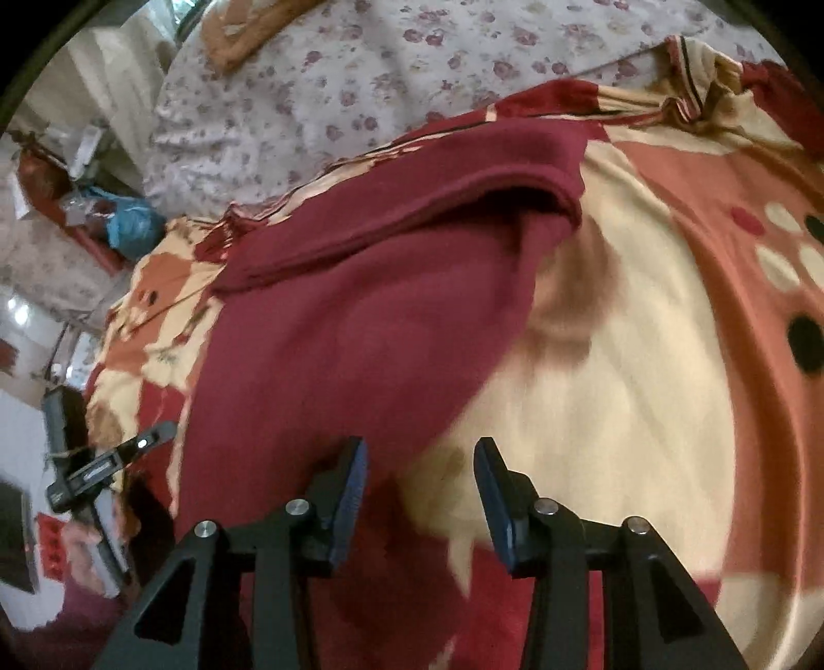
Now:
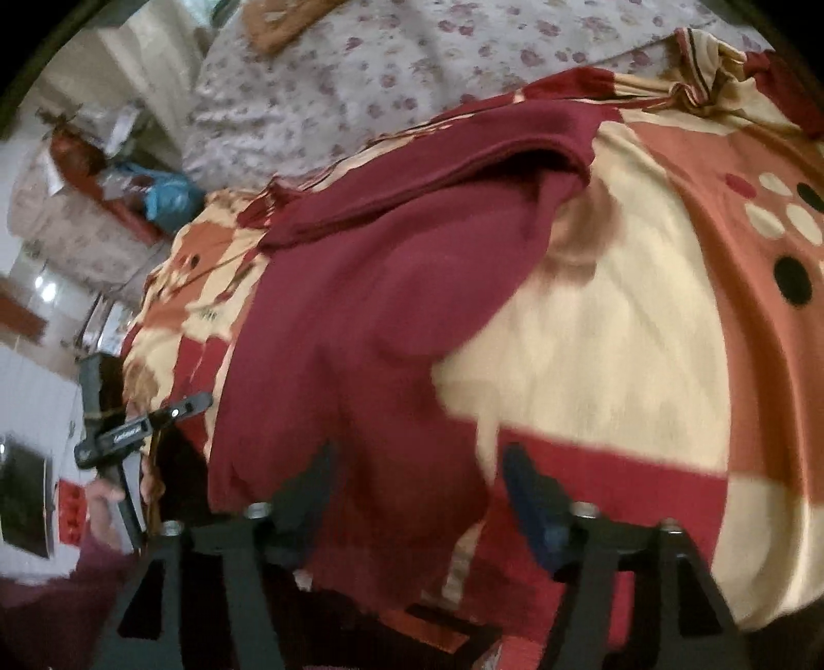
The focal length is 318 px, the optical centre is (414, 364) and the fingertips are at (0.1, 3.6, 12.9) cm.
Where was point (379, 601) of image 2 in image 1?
out of view
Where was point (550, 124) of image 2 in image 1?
[532, 151]
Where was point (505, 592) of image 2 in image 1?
out of view
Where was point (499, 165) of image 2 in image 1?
[474, 204]
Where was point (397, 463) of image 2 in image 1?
[371, 578]
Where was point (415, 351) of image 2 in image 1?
[381, 440]
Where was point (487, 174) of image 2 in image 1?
[460, 214]
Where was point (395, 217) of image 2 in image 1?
[354, 266]
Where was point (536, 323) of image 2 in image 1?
[518, 424]
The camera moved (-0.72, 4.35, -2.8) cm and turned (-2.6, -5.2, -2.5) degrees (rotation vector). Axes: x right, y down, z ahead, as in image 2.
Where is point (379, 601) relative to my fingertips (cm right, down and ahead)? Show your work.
Match in image 1: out of view, so can't triangulate
Depth ≈ 15.0 cm
Right of the camera ≈ -2.1 cm
Down from the camera ≈ 14.1 cm
From the fingertips = (right, down, depth) − fingertips = (-2.1, 14.1, 15.0) − (0.1, 3.6, 12.9) = (-2.2, 10.5, 2.1) cm
Between the fingers? no
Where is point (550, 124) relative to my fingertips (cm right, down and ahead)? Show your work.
Match in image 1: (532, 151)
Lens distortion: too large to triangulate
Depth ≈ 19.0 cm
Right of the camera ≈ 11.3 cm
Down from the camera ≈ -19.9 cm
From the fingertips = (right, down, depth) − fingertips = (11.3, -19.9, 19.0) − (0.1, 3.6, 12.9) = (11.2, -23.5, 6.1) cm
Between the fingers? no
